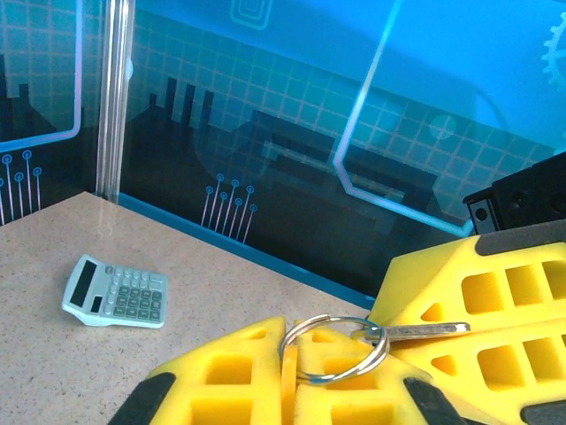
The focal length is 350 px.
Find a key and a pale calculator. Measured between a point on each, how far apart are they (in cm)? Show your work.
Key: pixel (424, 331), depth ≈ 8.7 cm
Pale calculator: pixel (117, 294), depth ≈ 53.0 cm
Offset across the image ≈ 30.8 cm
Depth offset = 53.0 − 8.7 = 44.3 cm
Total distance = √(offset across the image² + depth offset²) = √(30.8² + 44.3²) = 54.0 cm
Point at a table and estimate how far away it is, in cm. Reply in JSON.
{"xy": [53, 354], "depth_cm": 44.2}
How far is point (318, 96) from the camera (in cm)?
64.3
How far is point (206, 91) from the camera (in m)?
0.696
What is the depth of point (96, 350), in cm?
46.5
